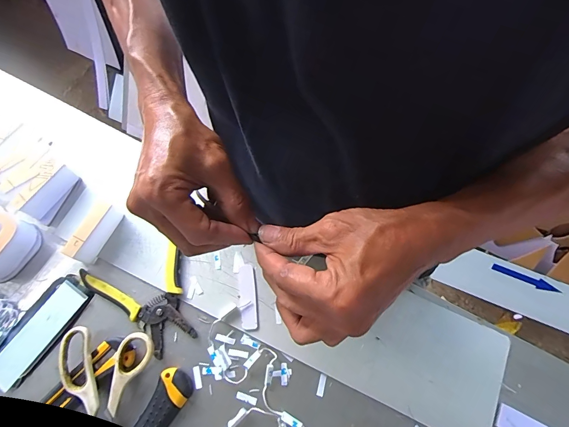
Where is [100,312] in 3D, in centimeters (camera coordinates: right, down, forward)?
(-24.1, 13.0, 43.5)

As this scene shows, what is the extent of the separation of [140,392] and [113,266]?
166 mm

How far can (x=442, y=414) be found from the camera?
0.400 m

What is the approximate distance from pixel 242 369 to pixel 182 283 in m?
0.133

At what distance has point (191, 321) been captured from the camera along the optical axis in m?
0.432

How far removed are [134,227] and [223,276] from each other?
0.146 meters

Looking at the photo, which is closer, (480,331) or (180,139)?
(180,139)

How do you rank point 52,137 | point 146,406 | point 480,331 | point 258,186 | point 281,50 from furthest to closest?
1. point 52,137
2. point 480,331
3. point 146,406
4. point 258,186
5. point 281,50

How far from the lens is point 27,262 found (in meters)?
0.449

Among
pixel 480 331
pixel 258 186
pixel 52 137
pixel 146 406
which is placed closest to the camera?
pixel 258 186

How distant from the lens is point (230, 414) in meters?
0.398

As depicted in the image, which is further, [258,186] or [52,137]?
[52,137]

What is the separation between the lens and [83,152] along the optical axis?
56.3 centimetres

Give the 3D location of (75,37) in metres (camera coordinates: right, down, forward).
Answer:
(-0.897, -0.753, 1.413)

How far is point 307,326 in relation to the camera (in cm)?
25.7

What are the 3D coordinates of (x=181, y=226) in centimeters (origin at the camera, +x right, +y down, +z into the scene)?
(-7.2, 0.9, 23.1)

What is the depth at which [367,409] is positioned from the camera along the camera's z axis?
1.335 ft

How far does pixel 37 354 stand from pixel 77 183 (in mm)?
235

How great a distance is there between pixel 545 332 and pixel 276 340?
1.182 m

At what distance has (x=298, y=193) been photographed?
0.291 meters

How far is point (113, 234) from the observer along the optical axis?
18.34 inches

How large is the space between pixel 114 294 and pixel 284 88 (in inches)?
13.86
